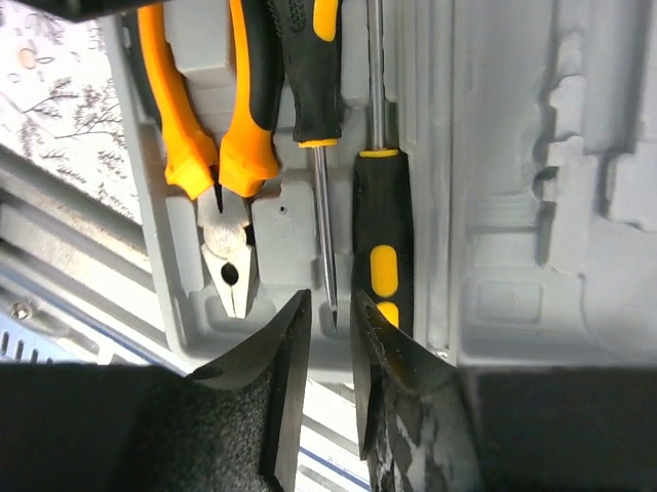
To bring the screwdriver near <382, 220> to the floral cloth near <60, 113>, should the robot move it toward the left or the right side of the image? left
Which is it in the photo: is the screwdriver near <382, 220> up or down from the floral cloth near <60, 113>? down
